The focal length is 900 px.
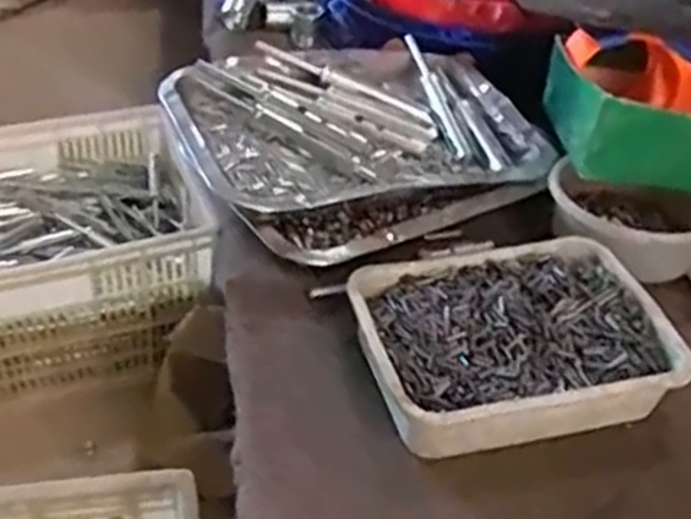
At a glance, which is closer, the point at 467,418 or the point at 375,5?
the point at 467,418

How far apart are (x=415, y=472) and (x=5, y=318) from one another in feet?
2.332

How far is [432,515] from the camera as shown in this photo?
18.89 inches

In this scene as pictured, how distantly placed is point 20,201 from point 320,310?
0.755m

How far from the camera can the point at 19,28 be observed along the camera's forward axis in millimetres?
1944

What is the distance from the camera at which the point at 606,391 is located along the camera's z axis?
49.6cm

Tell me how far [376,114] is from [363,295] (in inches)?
6.86

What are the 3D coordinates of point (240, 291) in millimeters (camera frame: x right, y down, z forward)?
(-67, 20, 568)

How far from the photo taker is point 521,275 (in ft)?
1.842

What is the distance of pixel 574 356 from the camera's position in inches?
20.50

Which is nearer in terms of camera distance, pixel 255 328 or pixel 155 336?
pixel 255 328

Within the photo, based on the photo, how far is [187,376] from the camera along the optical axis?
3.947 ft

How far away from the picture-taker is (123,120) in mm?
1243

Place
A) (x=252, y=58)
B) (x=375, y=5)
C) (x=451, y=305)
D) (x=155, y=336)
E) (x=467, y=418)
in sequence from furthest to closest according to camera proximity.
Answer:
(x=155, y=336) → (x=375, y=5) → (x=252, y=58) → (x=451, y=305) → (x=467, y=418)

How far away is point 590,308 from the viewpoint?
54.6 centimetres

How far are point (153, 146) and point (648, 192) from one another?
810 millimetres

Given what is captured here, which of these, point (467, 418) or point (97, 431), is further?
point (97, 431)

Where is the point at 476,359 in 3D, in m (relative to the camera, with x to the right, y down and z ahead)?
(0.073, 0.057, 0.513)

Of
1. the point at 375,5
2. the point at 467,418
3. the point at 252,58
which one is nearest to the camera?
the point at 467,418

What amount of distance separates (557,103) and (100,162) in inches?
28.63

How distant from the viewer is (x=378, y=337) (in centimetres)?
52.1

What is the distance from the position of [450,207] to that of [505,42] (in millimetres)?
196

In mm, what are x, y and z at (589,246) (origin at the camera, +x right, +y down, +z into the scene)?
(154, -8, 584)
